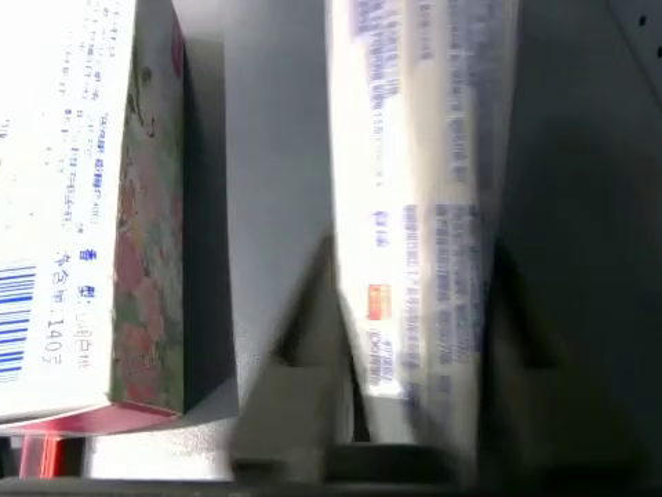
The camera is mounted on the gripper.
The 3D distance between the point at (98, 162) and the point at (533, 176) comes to 19.3 cm.
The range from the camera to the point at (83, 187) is 13.6 cm.
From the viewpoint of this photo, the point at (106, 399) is 11.5 cm away.
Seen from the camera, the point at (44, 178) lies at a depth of 13.7 cm.
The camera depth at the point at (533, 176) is 22.4 cm.
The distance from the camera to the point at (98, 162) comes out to 14.1 cm.
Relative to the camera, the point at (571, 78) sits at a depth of 25.1 cm.
